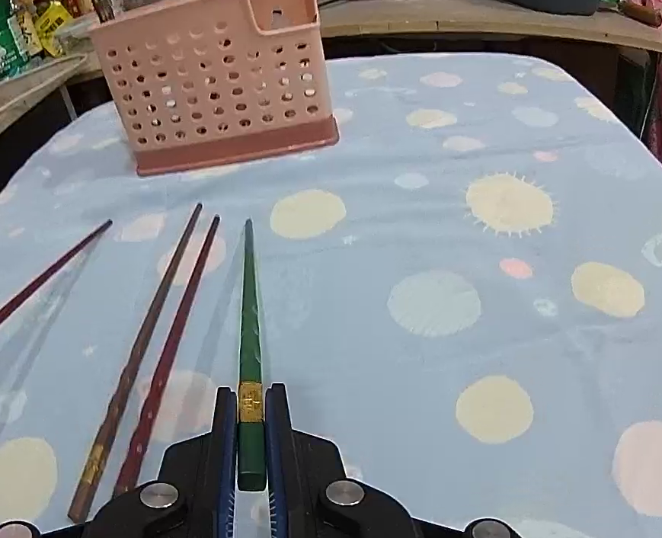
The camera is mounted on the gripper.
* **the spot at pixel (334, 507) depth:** 7.1 cm
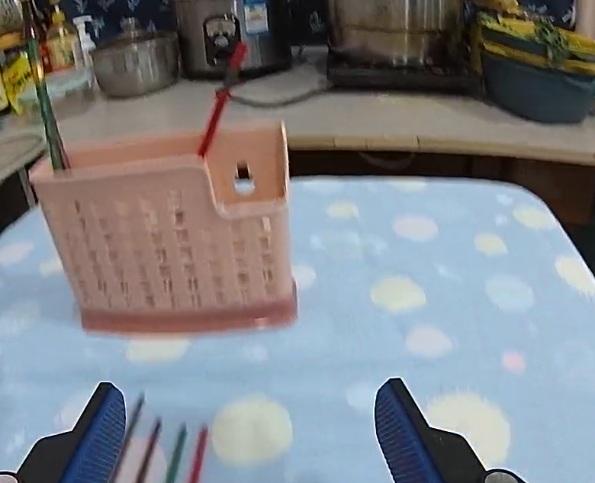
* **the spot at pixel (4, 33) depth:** 98.2 cm
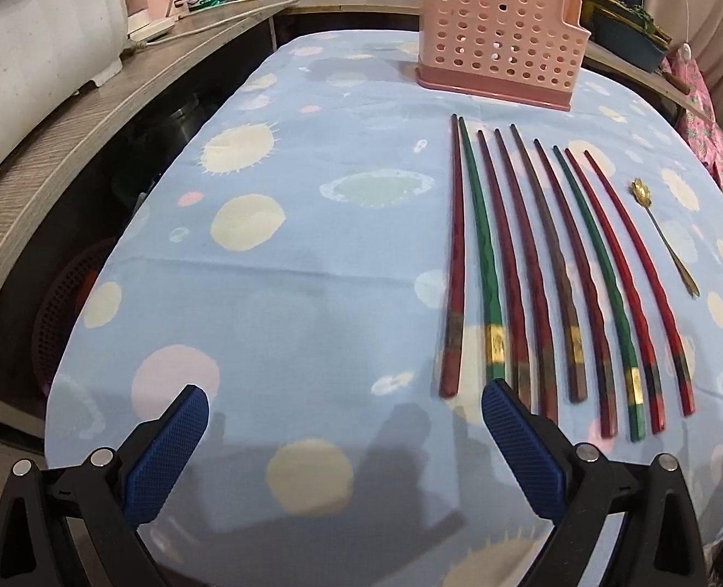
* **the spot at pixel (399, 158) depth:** 22.6 cm
